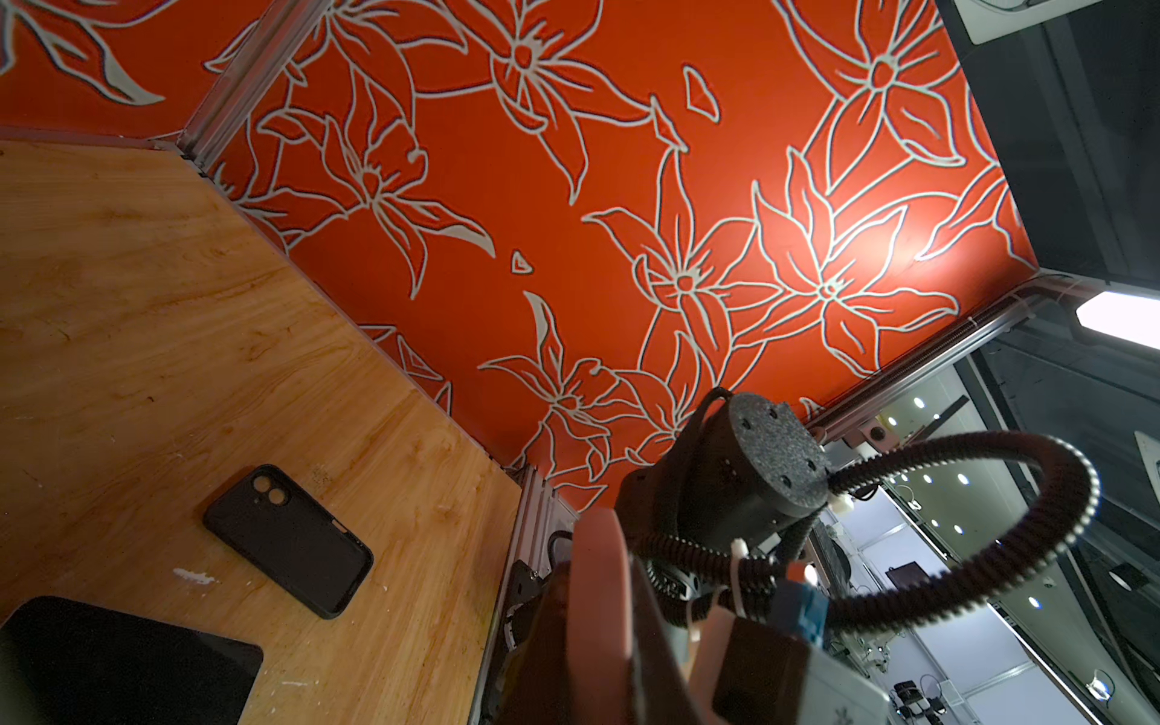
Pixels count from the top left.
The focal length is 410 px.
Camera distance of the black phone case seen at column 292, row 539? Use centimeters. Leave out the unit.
40

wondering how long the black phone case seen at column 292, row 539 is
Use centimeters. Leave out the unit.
15

